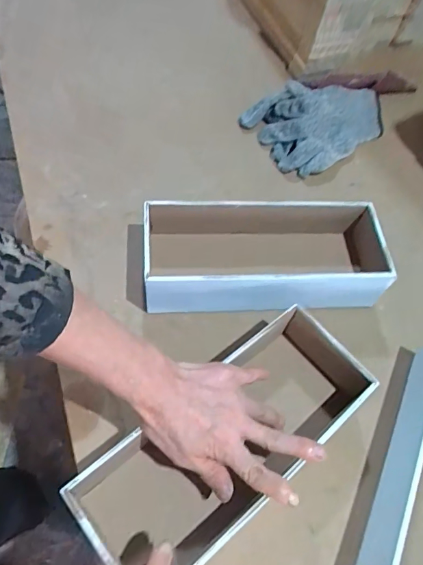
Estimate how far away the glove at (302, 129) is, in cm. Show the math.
Endpoints: (271, 158), (376, 92)
Real span ≈ 17.8 cm
Span in pixels = √((376 - 271)² + (158 - 92)²) = 124 px
Focal length ≈ 440 px
Distance = focal length × real span / span in pixels = 440 × 17.8 / 124 = 63.2 cm
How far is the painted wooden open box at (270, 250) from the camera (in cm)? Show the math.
Endpoints: (144, 257), (390, 257)
Real span ≈ 27.5 cm
Span in pixels = 390 - 144 = 246 px
Distance = focal length × real span / span in pixels = 440 × 27.5 / 246 = 49.2 cm
